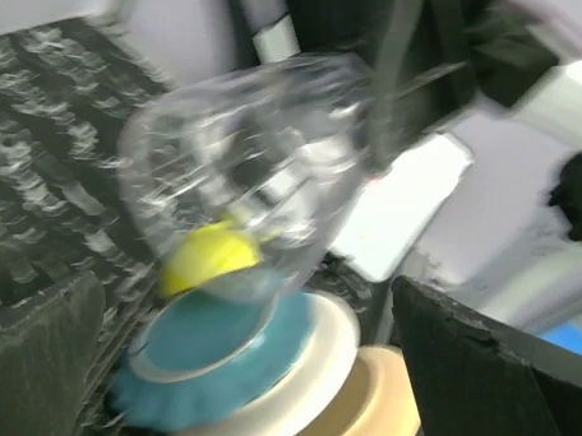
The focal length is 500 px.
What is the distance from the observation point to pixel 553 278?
1.862ft

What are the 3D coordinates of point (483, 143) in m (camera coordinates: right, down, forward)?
(0.326, -0.127, 0.871)

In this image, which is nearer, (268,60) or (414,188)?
(268,60)

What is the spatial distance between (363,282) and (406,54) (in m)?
0.622

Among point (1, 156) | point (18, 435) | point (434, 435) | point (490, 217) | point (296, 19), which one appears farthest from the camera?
point (490, 217)

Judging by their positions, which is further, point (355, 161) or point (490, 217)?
point (490, 217)

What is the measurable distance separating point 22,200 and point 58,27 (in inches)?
15.79

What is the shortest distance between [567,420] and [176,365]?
15.38 inches

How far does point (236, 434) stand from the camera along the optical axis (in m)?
0.396

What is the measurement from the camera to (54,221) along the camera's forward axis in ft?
1.879

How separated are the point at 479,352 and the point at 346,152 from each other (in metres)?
0.105

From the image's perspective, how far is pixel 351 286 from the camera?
0.796 metres

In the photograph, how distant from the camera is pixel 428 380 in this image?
12.5cm

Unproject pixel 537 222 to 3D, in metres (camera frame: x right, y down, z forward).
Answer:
(0.270, 0.005, 0.562)

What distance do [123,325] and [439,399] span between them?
483 mm

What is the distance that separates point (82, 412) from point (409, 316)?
42.5 cm

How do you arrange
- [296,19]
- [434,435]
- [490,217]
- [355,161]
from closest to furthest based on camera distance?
[434,435] → [355,161] → [296,19] → [490,217]

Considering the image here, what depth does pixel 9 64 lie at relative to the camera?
69.4 cm

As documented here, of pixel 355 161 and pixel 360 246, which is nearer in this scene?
pixel 355 161

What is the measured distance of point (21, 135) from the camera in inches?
24.55

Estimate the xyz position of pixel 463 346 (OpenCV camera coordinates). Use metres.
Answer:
(0.035, 0.026, 0.104)

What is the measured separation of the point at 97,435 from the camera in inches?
17.85

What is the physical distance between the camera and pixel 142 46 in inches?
38.05
